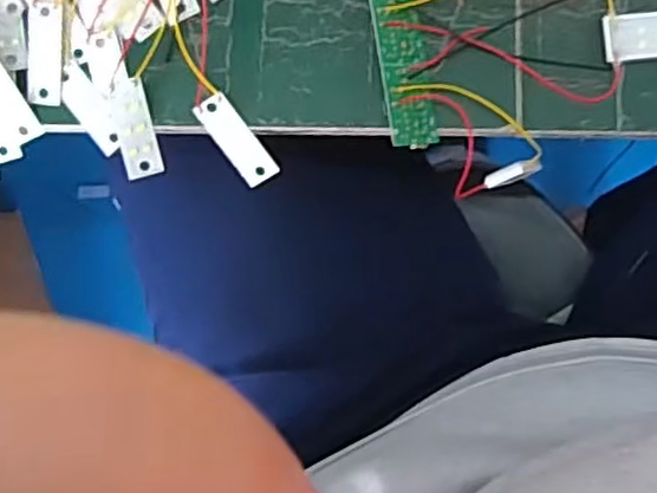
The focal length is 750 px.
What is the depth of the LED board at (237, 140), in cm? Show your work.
Edges: (204, 98), (268, 181)
Actual span ≈ 4.8 cm
Apparent span = √((268 - 204)² + (181 - 98)²) = 105 px
Distance from the camera = focal length × actual span / apparent span = 750 × 4.8 / 105 = 34.3 cm
